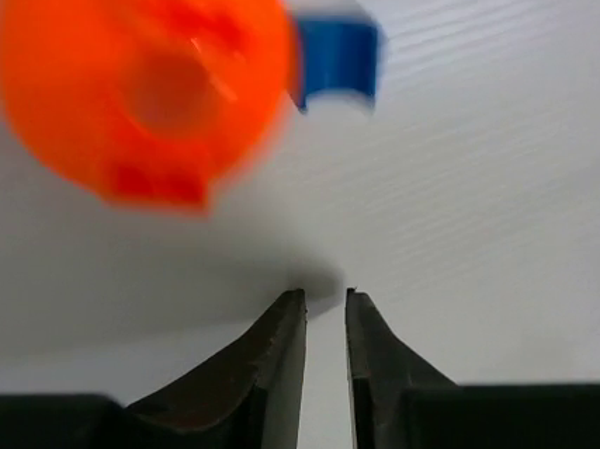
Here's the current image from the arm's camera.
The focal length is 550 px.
(1) If this image were shown on a transparent display and viewed from its back, is the small blue lego at pixel (x=336, y=55) to the right or left of the blurred round orange lego at pixel (x=139, y=52)?
Solution: left
(2) Which direction word would guide someone correctly about where the small blue lego at pixel (x=336, y=55) is relative to the blurred round orange lego at pixel (x=139, y=52), left or right?
Solution: right
